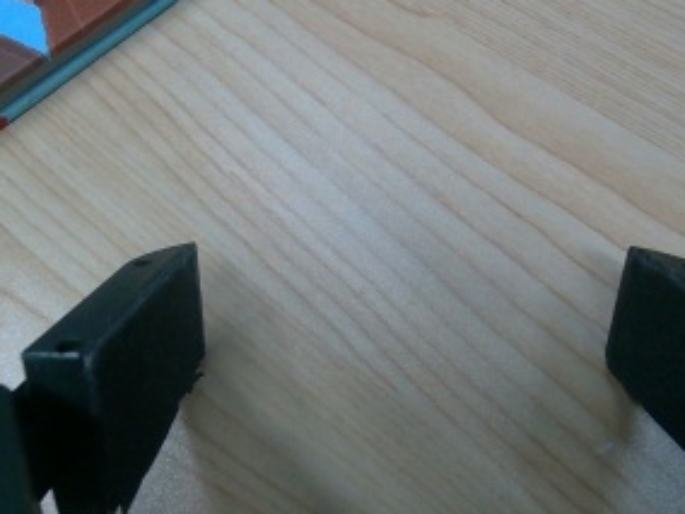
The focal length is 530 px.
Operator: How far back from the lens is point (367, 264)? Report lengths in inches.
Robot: 4.4 inches
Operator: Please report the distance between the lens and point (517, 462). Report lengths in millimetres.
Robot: 93 millimetres
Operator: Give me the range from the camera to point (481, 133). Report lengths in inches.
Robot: 5.0 inches
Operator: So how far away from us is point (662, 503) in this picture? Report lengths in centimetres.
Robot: 8.9 centimetres
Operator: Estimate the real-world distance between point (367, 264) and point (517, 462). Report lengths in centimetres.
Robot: 4.8 centimetres
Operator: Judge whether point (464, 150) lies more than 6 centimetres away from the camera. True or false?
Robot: True
